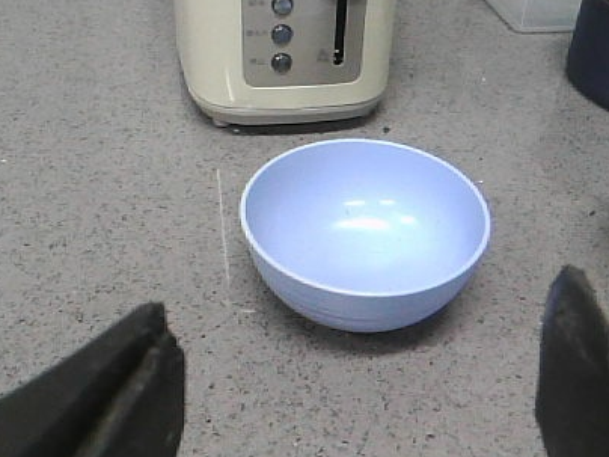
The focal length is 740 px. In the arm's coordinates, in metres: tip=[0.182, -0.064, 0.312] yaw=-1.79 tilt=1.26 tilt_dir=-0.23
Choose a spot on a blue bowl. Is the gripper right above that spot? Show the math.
Blue bowl: at (365, 230)
Where the gripper would land: below the picture
Gap right in the picture ≈ 0.007 m
Gap up in the picture ≈ 0.273 m
Picture right, in the arm's axes = (cos(yaw), sin(yaw)) = (cos(-1.79), sin(-1.79)) = (-0.217, -0.976)
Picture up, in the arm's axes = (-sin(yaw), cos(yaw)) = (0.976, -0.217)
Move = gap right × picture right + gap up × picture up = 0.007 × (-0.217, -0.976) + 0.273 × (0.976, -0.217) = (0.265, -0.066) m
Target = tip + move = (0.182, -0.064) + (0.265, -0.066) = (0.447, -0.130) m
Length of the move = √(0.265² + (-0.066)²) = 0.273 m
Lined up (within 0.02 m)? 0.273 ≥ 0.02, so no
